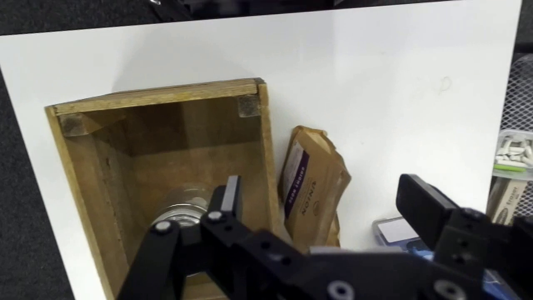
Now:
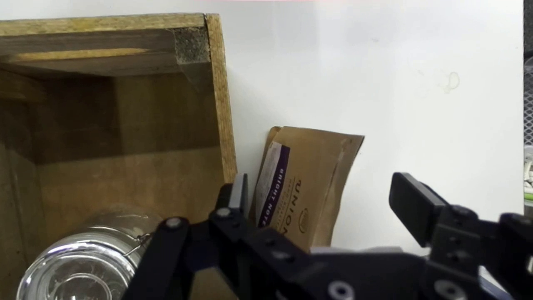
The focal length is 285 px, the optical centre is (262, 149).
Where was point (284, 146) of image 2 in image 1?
[305, 152]
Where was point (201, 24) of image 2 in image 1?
[255, 91]
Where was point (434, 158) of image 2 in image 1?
[422, 145]
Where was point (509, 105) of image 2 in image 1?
[491, 102]
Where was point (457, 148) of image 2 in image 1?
[442, 138]
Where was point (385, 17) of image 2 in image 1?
[392, 32]
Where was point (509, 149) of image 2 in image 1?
[485, 137]
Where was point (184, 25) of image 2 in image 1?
[244, 93]
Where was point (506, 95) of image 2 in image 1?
[490, 94]
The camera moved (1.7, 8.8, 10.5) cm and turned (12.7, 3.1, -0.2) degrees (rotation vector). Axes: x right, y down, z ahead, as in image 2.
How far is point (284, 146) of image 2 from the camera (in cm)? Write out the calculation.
Match in image 1: (305, 152)
Lens distortion: small
Without the rotation = (305, 152) rotated by (-12.7, -3.1, 0.2) degrees = (290, 216)
Parallax in y = 216 − 146 = 70 px
Pixels from centre = 216 − 149 = 67 px
Depth = (focal length × move down − pixels from centre × move ahead) ÷ parallax = (285 × 8.8 − 67 × 10.5) ÷ 70 = (2508 − 703.5) ÷ 70 = 1804.5 ÷ 70 = 25.8 cm
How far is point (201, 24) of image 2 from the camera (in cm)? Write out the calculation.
Match in image 1: (255, 91)
Lens distortion: small
Without the rotation = (255, 91) rotated by (-12.7, -3.1, 0.2) degrees = (240, 155)
Parallax in y = 155 − 24 = 131 px
Pixels from centre = 155 − 149 = 6 px
Depth = (focal length × move down − pixels from centre × move ahead) ÷ parallax = (285 × 8.8 − 6 × 10.5) ÷ 131 = (2508 − 63) ÷ 131 = 2445 ÷ 131 = 18.7 cm
